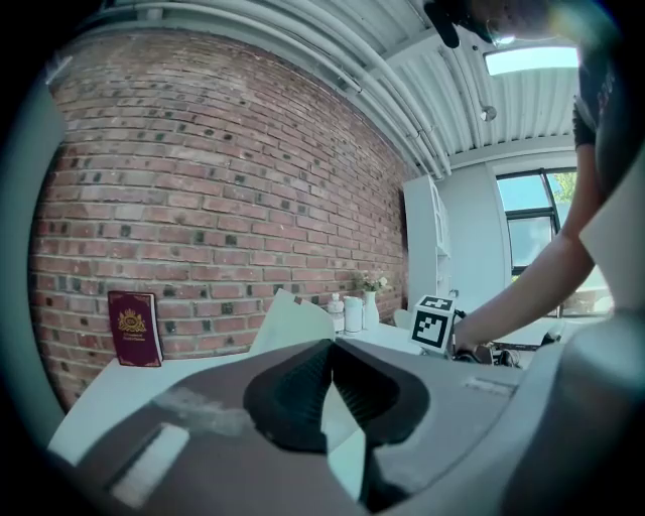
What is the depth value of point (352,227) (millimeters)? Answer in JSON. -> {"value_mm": 850}
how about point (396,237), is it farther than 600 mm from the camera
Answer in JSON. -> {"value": true}
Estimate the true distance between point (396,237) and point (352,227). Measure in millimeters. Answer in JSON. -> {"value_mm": 571}
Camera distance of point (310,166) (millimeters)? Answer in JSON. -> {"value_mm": 674}
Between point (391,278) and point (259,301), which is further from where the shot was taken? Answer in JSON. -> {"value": "point (391,278)"}
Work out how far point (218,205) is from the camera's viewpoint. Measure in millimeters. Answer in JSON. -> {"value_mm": 432}
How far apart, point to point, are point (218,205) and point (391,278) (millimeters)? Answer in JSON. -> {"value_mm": 1163}
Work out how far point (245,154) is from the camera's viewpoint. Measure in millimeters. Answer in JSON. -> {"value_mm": 478}
